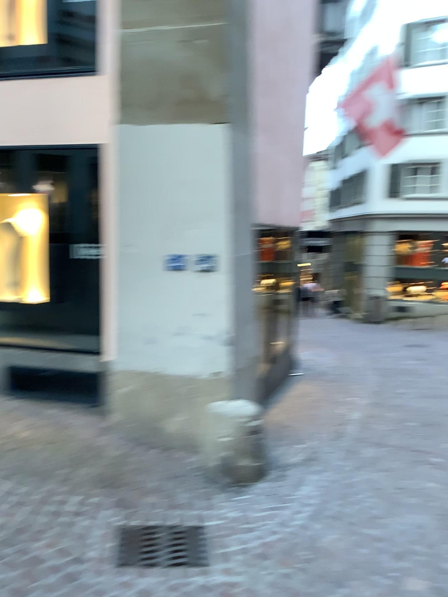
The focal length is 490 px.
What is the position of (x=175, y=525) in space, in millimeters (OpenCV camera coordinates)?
(-276, 1339, 2846)

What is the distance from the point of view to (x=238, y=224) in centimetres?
357

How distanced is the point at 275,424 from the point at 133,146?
2.93m

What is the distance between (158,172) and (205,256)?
0.72m

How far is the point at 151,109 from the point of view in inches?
144

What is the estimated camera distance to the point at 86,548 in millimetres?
2549

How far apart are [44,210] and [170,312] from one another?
1.83 metres

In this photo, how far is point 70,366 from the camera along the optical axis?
13.7 ft

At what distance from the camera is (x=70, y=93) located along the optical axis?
3.88 meters

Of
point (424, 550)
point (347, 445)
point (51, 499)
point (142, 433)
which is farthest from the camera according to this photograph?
point (347, 445)

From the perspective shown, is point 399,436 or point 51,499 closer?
point 51,499

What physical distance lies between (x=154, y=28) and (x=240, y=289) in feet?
6.56

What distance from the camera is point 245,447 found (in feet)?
11.3

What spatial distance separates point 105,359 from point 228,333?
1.13 metres

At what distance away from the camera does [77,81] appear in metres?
3.88

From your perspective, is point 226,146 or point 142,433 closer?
point 226,146

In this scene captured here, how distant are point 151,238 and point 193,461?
5.46 ft

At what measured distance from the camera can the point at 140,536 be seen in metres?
2.70

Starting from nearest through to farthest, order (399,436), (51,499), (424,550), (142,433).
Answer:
(424,550) < (51,499) < (142,433) < (399,436)

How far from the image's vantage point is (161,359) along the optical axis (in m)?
3.77

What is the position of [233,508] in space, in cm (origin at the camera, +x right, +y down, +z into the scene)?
(6, 134, 306)

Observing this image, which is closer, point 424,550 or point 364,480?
point 424,550

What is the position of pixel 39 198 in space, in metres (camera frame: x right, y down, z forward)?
(-1.70, -0.87, 4.59)
